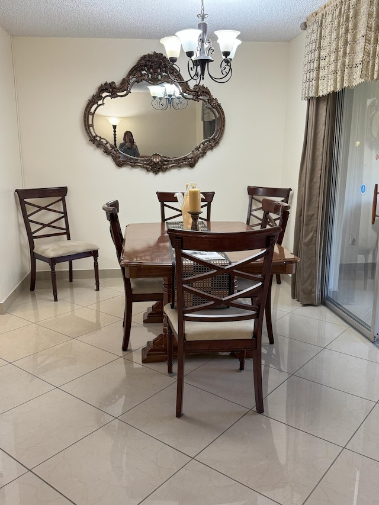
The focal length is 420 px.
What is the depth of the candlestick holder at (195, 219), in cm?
274.0
